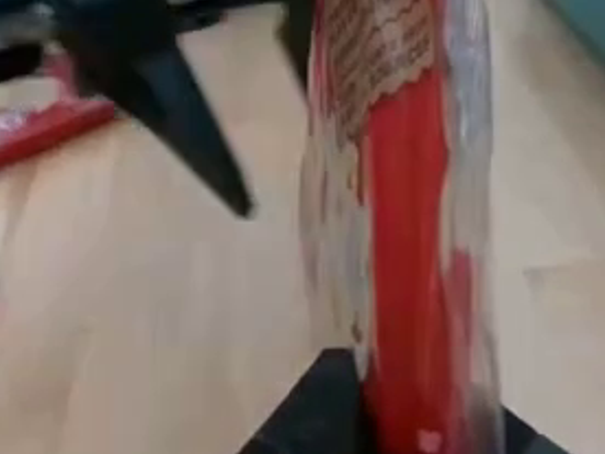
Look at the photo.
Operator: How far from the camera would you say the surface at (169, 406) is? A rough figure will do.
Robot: approx. 26cm
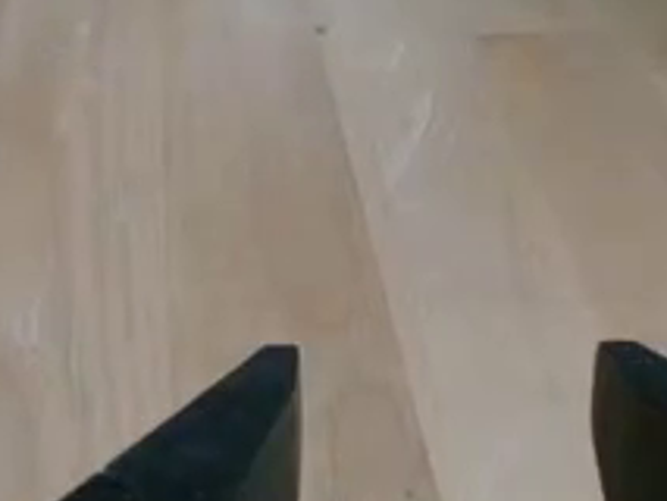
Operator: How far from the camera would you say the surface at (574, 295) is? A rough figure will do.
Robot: approx. 23cm
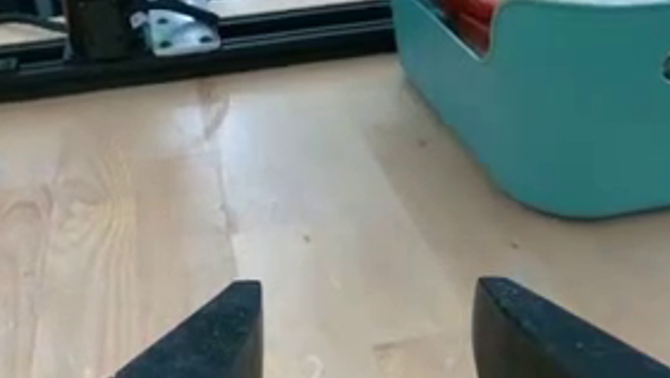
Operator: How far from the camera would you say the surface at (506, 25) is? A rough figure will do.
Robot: approx. 34cm
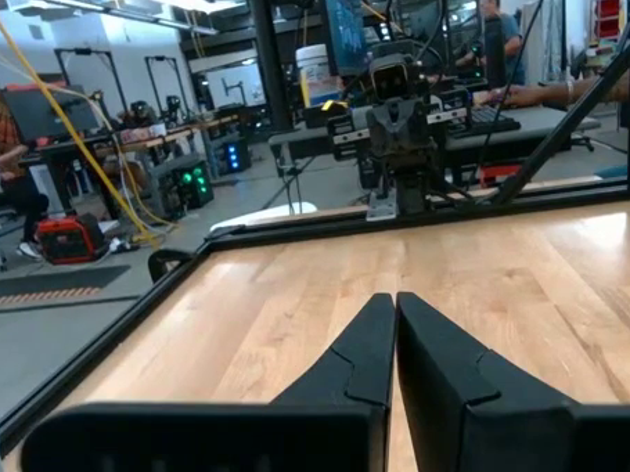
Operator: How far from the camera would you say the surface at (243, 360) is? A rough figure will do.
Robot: approx. 46cm
